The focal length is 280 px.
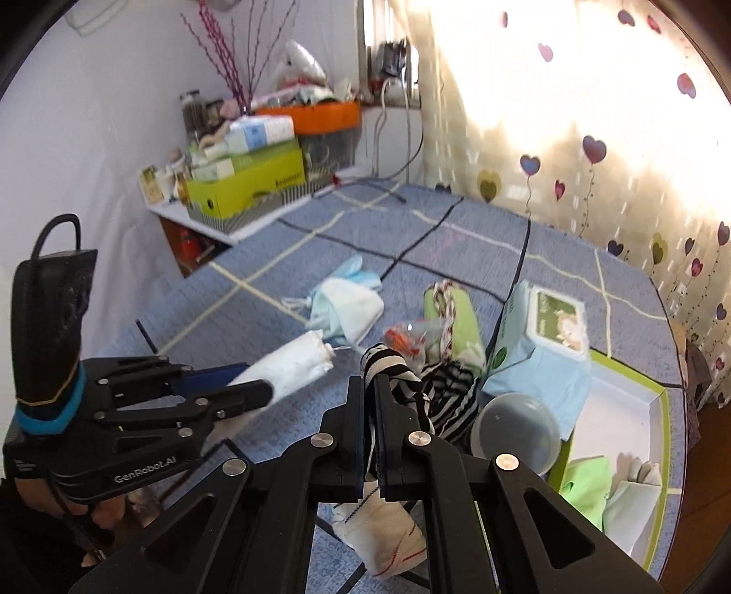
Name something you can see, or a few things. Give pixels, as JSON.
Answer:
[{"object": "green-rimmed white box", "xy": [640, 425]}, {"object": "round clear plastic lid", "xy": [516, 434]}]

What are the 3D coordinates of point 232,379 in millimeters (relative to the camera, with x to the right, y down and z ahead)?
(-90, 46, 173)

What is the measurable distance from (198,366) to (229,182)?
1.357 feet

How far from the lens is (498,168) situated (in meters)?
0.508

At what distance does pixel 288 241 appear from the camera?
45.3cm

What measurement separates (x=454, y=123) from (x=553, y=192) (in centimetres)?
27.1

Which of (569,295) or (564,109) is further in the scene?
(564,109)

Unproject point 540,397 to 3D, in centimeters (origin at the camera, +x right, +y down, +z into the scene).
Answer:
(14.5, 7.1, 19.2)

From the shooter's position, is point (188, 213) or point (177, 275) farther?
point (177, 275)

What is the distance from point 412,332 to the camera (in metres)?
0.267

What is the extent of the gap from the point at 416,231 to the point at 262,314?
11.32 inches

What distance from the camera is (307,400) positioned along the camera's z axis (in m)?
0.249

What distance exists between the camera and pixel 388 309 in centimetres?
33.4

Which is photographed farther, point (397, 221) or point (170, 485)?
point (397, 221)

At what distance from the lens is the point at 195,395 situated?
0.132 m

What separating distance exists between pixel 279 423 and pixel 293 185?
0.618 m

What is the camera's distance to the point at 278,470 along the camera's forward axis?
0.215 feet

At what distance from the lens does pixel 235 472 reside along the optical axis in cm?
6.3
